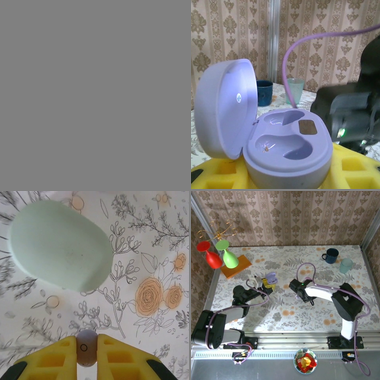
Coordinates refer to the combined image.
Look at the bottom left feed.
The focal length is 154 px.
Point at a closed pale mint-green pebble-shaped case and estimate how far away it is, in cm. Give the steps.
Location: (60, 249)
Edge pixels: (14, 220), (107, 276)
Size in pixels = √((107 - 14)² + (276 - 220)²) = 109 px
True size ≈ 5.7 cm
Depth = focal length × true size / size in pixels = 154 × 5.7 / 109 = 8.1 cm
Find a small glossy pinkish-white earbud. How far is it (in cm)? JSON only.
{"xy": [86, 346], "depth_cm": 8.4}
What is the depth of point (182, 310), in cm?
18.3
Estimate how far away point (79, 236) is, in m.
0.079
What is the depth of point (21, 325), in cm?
9.9
